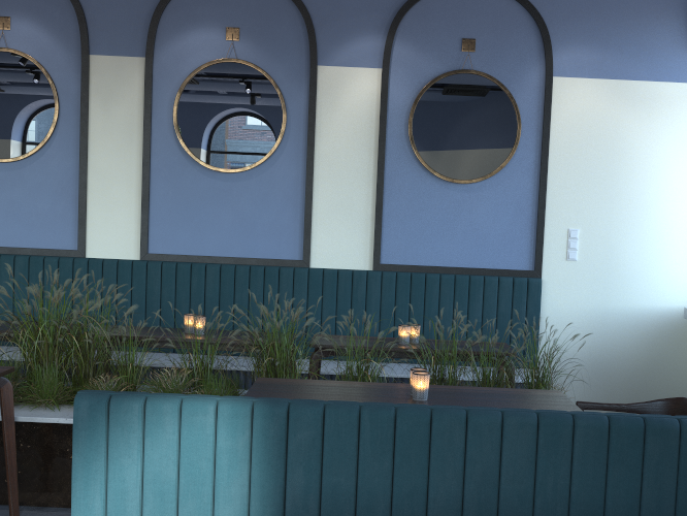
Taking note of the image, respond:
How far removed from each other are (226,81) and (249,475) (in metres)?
4.69

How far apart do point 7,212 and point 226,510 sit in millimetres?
4958

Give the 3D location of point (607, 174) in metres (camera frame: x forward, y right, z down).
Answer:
(6.94, 2.01, -0.63)

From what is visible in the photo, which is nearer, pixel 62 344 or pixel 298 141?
pixel 62 344

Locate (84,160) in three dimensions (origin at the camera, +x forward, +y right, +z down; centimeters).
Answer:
(705, -196, -74)

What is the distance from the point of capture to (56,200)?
279 inches

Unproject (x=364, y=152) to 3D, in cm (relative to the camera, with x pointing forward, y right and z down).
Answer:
(700, 16, -80)

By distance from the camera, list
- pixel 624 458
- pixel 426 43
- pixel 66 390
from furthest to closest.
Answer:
pixel 426 43
pixel 66 390
pixel 624 458

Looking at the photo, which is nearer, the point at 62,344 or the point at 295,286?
the point at 62,344

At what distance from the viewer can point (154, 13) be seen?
6988 mm

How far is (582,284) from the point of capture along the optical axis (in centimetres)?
698

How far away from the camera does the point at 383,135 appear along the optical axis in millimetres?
6963

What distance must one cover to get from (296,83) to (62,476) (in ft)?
11.6

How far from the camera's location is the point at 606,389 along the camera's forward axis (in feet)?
23.0

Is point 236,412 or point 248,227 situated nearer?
point 236,412

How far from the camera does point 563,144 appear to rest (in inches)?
274

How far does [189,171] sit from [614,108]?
10.7 ft

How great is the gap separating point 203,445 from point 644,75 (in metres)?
5.29

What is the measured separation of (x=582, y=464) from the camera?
277 cm

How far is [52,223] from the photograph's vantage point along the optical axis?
710 cm

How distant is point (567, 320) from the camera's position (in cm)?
700

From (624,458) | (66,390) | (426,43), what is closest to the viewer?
(624,458)

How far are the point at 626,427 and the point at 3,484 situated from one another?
10.7 feet
